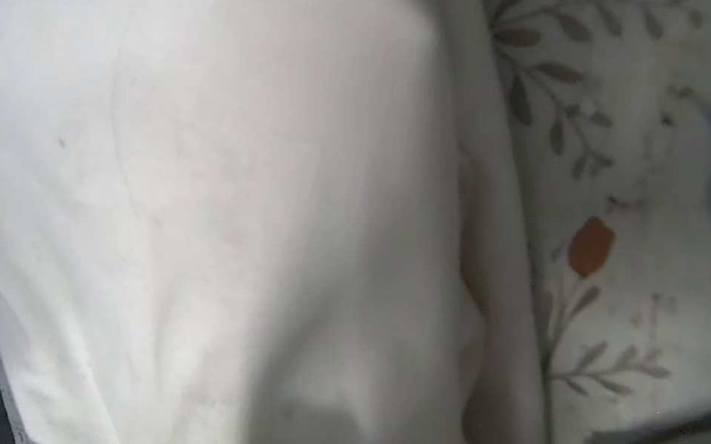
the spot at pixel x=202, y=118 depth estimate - 0.08 meters
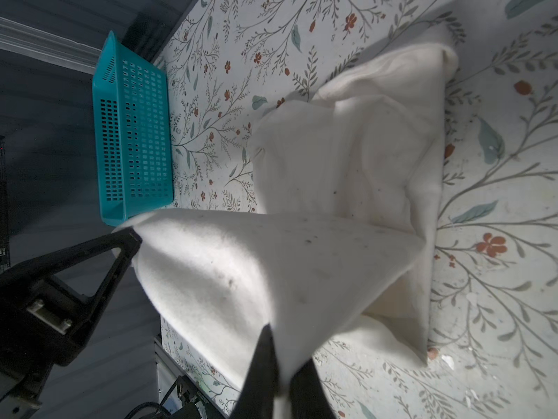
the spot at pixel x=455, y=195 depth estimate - 0.17 meters
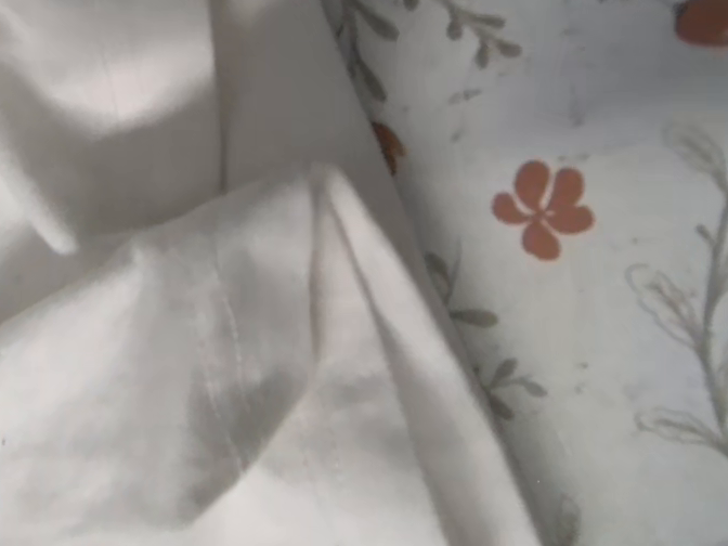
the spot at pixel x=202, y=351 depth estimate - 0.12 meters
